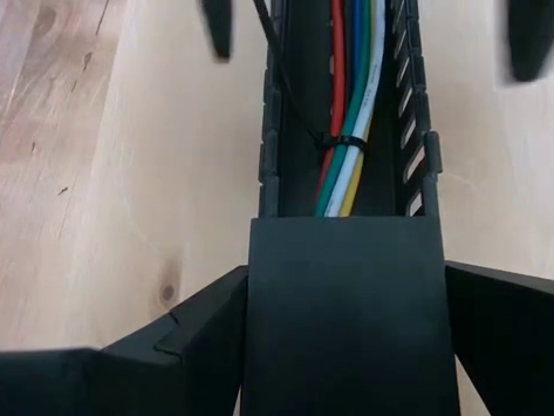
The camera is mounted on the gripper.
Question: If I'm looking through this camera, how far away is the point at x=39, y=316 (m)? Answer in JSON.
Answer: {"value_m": 0.149}

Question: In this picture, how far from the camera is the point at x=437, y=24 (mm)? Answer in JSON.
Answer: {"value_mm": 178}

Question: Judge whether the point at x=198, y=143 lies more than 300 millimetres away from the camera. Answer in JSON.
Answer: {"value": false}

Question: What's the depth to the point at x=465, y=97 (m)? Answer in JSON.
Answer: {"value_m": 0.163}

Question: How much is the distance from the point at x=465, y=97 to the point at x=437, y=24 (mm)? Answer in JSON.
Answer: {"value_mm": 43}

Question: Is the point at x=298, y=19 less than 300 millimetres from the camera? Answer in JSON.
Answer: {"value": true}

